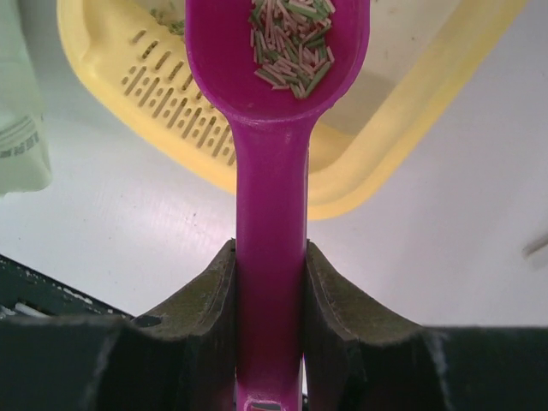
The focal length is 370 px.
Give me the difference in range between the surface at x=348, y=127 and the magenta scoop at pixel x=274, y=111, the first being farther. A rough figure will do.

About 22 centimeters further away.

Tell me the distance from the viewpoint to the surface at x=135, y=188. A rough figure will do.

About 39 centimeters.

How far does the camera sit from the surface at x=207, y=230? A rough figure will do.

Approximately 39 centimeters.

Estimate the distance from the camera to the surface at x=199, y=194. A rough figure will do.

It's about 38 centimeters away.

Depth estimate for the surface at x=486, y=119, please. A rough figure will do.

Estimated at 31 centimeters.

